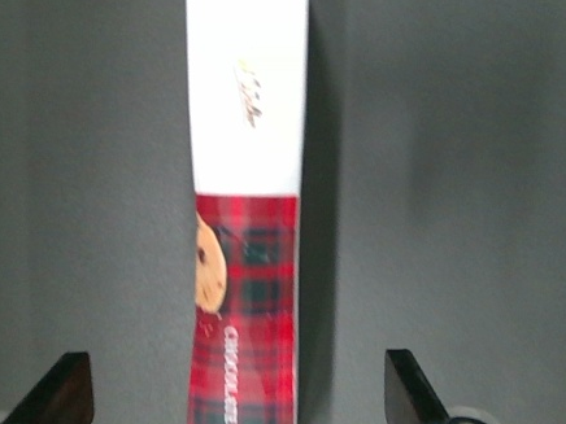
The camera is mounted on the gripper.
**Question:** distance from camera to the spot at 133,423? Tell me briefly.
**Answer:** The depth is 27 cm.

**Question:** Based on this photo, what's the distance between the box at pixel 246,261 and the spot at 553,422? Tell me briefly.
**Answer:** Just about 19 cm.

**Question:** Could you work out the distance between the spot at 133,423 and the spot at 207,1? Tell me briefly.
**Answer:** Roughly 22 cm in a straight line.

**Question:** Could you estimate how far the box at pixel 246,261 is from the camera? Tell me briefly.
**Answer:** Roughly 17 cm.

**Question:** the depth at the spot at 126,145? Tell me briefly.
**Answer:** 26 cm.

